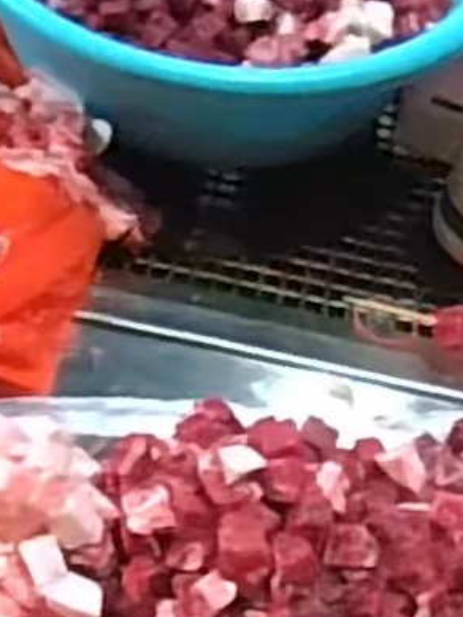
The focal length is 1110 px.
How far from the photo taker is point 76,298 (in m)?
0.50

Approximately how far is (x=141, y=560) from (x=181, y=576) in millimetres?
16

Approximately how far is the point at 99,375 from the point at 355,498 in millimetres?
132

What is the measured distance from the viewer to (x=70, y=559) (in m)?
0.40

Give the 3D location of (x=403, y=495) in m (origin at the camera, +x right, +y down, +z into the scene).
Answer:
(0.068, 0.074, 0.444)

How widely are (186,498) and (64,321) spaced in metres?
0.12

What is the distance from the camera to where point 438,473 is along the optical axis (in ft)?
1.45

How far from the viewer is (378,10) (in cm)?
54.5

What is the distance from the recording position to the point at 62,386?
0.49 meters

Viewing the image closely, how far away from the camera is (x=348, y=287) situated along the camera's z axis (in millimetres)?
549

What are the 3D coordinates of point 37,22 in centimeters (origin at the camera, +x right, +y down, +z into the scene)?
(-9.1, -13.4, 52.0)

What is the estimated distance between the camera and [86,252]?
0.50m

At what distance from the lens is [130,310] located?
0.51 metres

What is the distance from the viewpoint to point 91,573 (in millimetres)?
402

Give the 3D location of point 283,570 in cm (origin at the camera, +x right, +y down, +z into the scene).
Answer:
(1.8, 9.4, 39.9)

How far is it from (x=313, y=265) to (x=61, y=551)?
220mm
